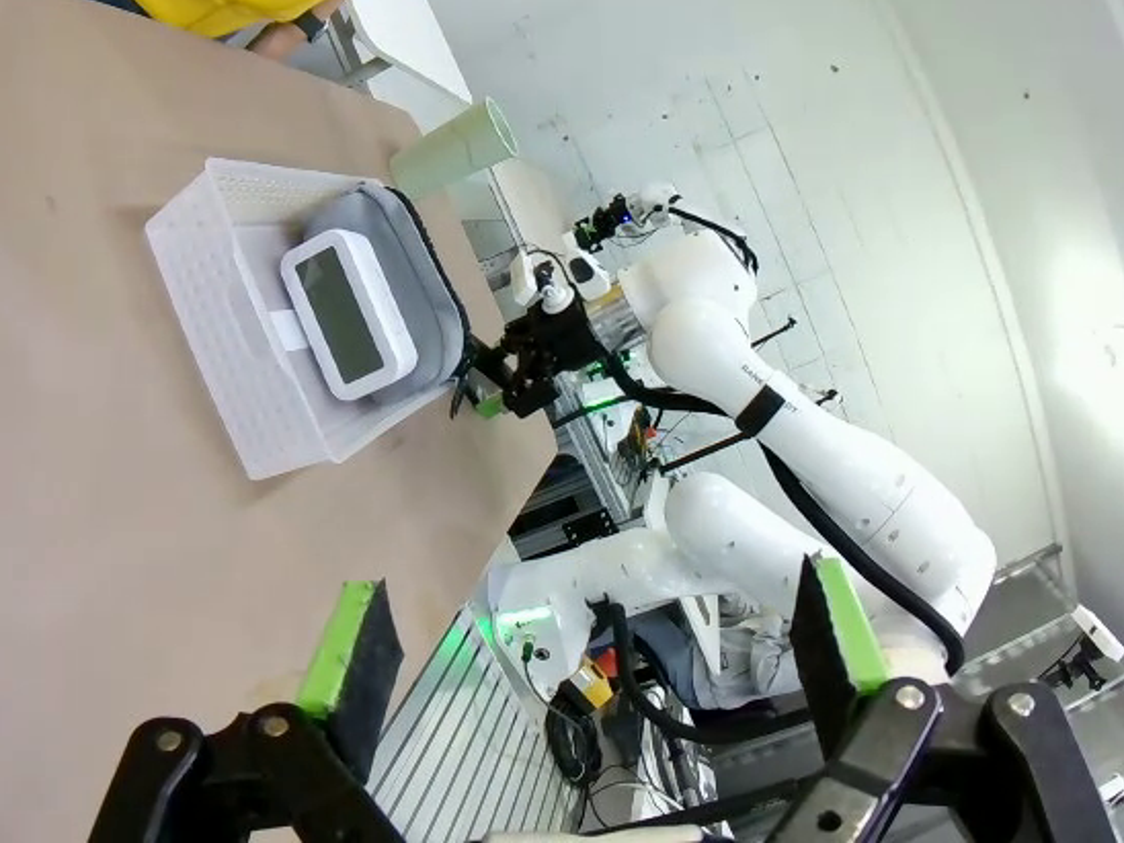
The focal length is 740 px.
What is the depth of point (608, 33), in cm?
333.0
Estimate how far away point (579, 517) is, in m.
2.347
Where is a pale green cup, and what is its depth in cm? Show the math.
Pixel: (458, 146)
Edge pixels: (437, 128), (461, 181)
Apparent size = sqrt((461 - 437)^2 + (181 - 128)^2) = 58 px
True size ≈ 7.7 cm
Depth = focal length * true size / apparent size = 740 * 7.7 / 58 = 98.2 cm
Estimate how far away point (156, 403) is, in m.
0.419
